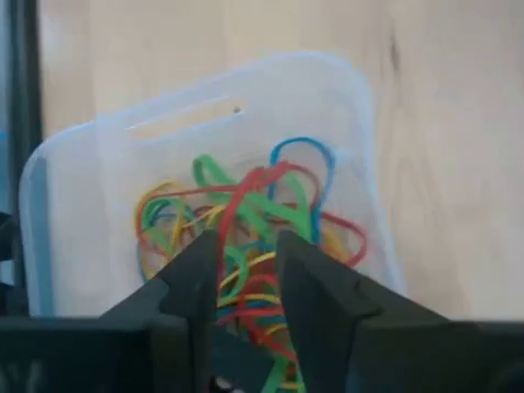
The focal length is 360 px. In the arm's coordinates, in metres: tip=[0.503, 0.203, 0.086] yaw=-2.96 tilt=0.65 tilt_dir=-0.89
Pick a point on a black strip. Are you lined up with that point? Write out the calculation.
Black strip: pixel (23, 27)
Where the gripper would land if lowered vertically: (285, 260)
Gap right in the image ≈ -0.186 m
Gap up in the image ≈ 0.173 m
Image right, in the arm's axes = (cos(yaw), sin(yaw)) = (cos(-2.96), sin(-2.96)) = (-0.984, -0.181)
Image up, in the arm's axes = (-sin(yaw), cos(yaw)) = (0.181, -0.984)
Move = gap right × image right + gap up × image up = -0.186 × (-0.984, -0.181) + 0.173 × (0.181, -0.984) = (0.214, -0.137) m
Target = tip + move = (0.503, 0.203) + (0.214, -0.137) = (0.717, 0.066) m
Distance to move = √(0.214² + (-0.137)²) = 0.254 m
Lined up (within 0.02 m)? 0.254 ≥ 0.02, so no
